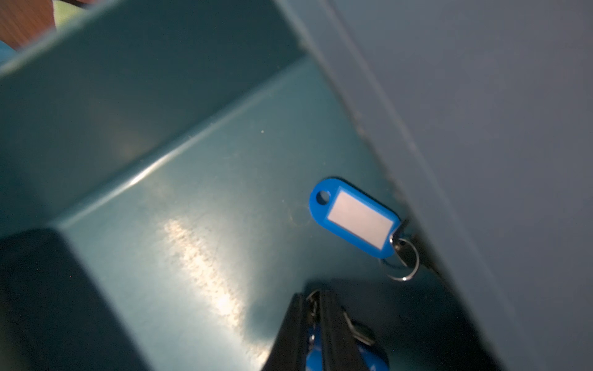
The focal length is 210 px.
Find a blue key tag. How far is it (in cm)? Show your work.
Location: (344, 210)
Edge pixels: (312, 191), (389, 237)
Apparent size = sqrt((389 - 312)^2 + (237 - 191)^2) = 90 px
True size: about 4.2 cm
Distance = focal length * true size / apparent size = 210 * 4.2 / 90 = 9.8 cm
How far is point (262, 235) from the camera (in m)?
0.10
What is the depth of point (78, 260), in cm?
9.7
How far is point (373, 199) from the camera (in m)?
0.10
